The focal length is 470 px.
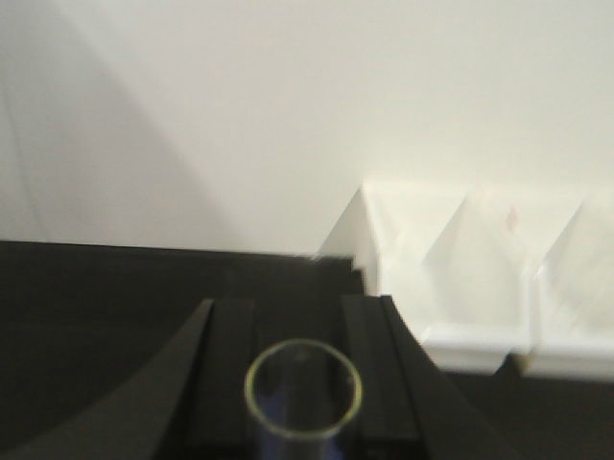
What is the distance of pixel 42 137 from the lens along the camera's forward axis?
63.4 cm

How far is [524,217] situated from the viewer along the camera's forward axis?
65.9cm

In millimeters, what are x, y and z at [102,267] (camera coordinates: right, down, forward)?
(-262, 78, 642)

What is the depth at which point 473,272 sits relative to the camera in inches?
23.04

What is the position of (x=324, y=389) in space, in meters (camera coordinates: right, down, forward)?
(0.005, 0.032, 0.085)

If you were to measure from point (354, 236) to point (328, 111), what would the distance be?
188 millimetres

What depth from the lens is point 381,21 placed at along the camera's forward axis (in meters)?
0.56

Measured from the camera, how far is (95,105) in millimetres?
614

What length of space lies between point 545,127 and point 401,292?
283 millimetres

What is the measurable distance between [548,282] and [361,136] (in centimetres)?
33.7

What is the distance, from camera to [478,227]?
1.955ft

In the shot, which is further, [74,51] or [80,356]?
[74,51]

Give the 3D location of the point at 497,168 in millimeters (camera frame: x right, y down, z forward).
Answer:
(272, -57, 641)

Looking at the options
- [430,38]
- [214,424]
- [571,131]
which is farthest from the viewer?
[571,131]

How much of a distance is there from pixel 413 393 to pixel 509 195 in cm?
63.8

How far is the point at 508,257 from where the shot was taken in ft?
1.69

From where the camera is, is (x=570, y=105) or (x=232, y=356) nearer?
(x=232, y=356)

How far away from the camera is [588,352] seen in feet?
1.55

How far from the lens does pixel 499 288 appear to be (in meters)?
0.52

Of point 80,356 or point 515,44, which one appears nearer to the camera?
point 80,356

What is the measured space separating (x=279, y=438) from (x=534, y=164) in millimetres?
657

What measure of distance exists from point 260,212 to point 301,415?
0.60 metres

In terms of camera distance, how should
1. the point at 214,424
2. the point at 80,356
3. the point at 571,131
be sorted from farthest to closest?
the point at 571,131 > the point at 80,356 > the point at 214,424
